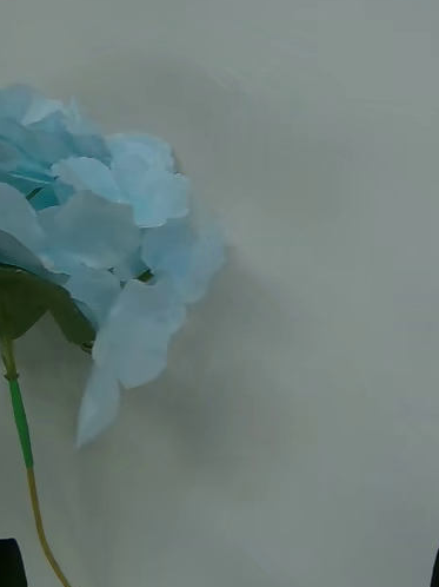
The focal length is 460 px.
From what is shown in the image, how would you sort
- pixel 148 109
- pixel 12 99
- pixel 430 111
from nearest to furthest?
1. pixel 12 99
2. pixel 430 111
3. pixel 148 109

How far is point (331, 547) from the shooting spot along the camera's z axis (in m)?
0.214

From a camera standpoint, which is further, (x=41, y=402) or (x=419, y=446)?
(x=41, y=402)

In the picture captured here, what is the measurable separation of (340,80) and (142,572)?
0.259 meters

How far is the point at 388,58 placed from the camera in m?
0.201

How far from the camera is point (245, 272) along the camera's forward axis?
8.57 inches

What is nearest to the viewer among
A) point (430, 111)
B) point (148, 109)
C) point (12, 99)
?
point (12, 99)

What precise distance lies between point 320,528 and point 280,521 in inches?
0.76

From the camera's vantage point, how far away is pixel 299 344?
0.214 m

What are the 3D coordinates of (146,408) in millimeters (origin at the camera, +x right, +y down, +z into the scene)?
(-37, 58, 231)

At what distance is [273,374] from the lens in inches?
8.53

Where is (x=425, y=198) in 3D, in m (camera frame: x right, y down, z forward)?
(0.088, -0.040, 0.200)

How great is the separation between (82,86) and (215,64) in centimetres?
6.7

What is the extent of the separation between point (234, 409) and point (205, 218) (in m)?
0.092

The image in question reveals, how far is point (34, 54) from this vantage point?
0.236 m

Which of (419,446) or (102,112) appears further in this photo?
(102,112)

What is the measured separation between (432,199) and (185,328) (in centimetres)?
12.4

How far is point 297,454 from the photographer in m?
0.216

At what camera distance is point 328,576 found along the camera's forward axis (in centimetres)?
21.5

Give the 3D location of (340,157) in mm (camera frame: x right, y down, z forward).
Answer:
(53, -59, 207)

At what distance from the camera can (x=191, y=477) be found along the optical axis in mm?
228

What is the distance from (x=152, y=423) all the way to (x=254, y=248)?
3.99 inches

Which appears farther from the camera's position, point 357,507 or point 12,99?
point 357,507
